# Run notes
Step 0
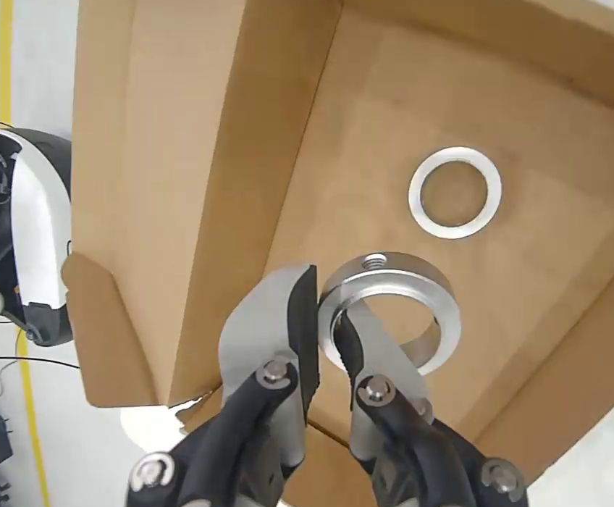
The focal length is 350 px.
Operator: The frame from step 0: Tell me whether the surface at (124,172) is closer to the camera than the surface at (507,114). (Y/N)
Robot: N.
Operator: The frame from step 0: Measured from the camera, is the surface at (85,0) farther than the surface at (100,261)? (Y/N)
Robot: N.
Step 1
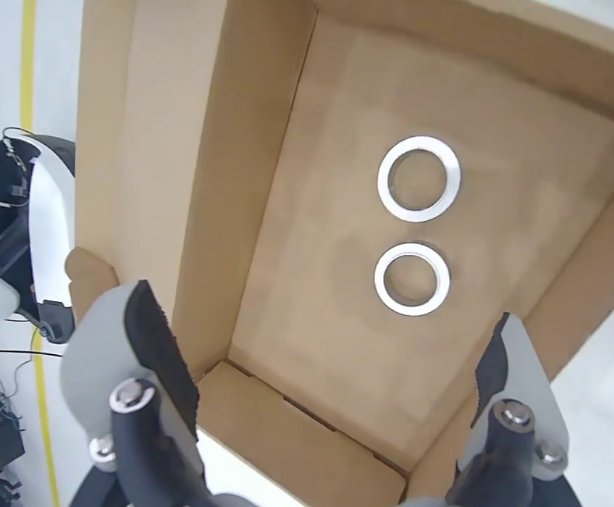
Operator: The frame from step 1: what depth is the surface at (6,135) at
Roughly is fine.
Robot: ~118 cm.
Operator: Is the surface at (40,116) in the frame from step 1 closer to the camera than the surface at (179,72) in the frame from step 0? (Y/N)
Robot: N.
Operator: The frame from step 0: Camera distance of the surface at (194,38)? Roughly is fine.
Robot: ~21 cm.
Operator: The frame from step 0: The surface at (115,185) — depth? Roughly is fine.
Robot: ~37 cm.
